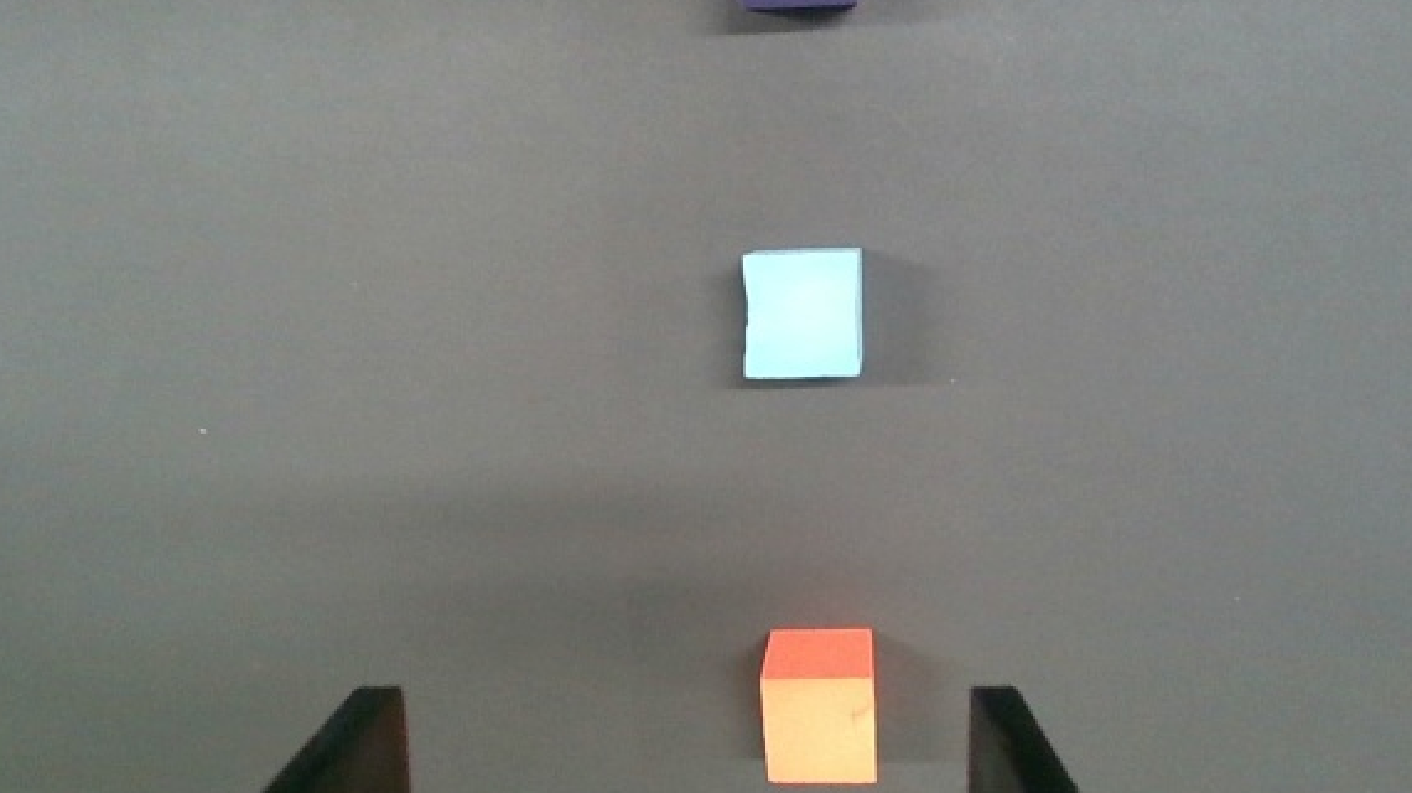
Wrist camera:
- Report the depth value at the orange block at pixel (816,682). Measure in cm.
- About 51.8 cm
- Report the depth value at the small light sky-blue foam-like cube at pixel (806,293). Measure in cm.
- About 48.8 cm
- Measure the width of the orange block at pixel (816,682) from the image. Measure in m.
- About 0.059 m
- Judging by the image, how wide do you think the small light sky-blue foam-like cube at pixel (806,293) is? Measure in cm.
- About 5.7 cm
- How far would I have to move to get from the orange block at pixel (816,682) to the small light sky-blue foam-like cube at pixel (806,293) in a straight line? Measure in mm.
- About 210 mm
